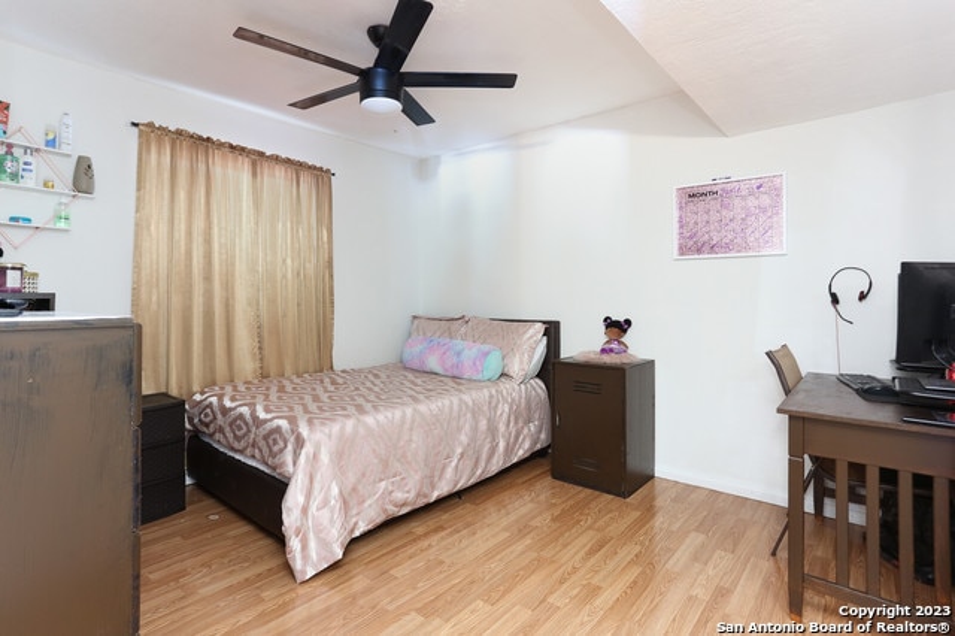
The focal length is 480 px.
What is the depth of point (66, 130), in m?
2.594
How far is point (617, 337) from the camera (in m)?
3.258
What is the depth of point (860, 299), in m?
2.592
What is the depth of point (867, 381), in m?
2.238
